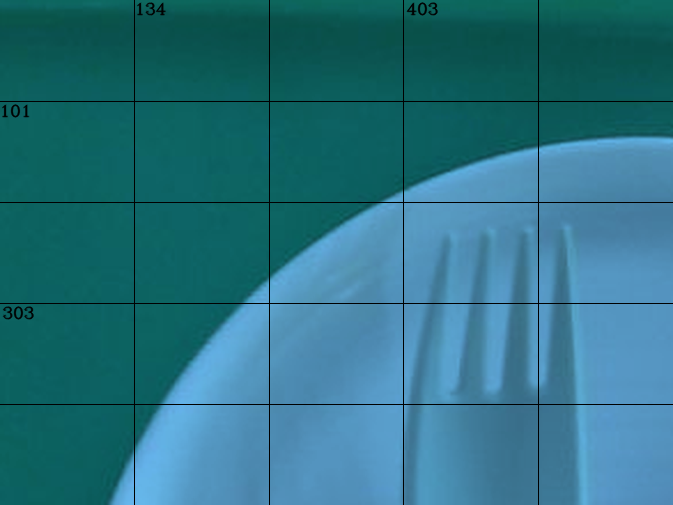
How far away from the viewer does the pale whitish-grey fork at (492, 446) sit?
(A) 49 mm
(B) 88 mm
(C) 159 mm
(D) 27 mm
(C) 159 mm
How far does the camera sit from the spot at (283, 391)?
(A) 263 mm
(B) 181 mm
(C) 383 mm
(B) 181 mm
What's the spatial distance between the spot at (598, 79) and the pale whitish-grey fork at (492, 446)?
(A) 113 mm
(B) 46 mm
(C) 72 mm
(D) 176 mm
(C) 72 mm
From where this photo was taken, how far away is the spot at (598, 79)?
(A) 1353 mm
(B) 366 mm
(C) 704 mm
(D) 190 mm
(D) 190 mm
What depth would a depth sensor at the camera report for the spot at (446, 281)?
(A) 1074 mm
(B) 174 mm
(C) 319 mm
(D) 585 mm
(B) 174 mm
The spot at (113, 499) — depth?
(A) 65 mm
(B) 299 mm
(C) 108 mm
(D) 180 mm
(D) 180 mm
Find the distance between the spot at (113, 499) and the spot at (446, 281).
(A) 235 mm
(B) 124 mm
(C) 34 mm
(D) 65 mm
(D) 65 mm
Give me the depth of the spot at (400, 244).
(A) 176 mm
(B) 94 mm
(A) 176 mm
